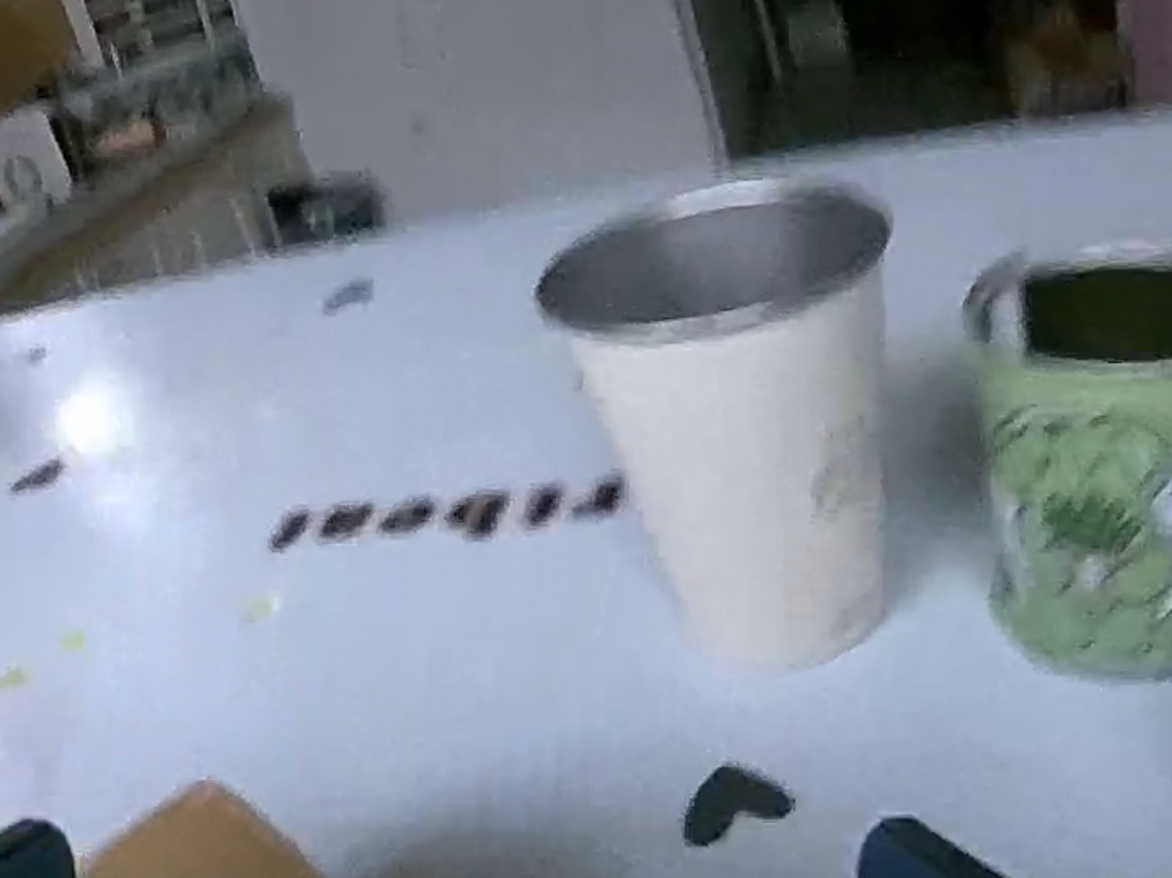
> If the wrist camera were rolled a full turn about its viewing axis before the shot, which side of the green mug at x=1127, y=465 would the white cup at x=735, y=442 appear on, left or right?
Left.
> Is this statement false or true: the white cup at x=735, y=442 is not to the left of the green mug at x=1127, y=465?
False.
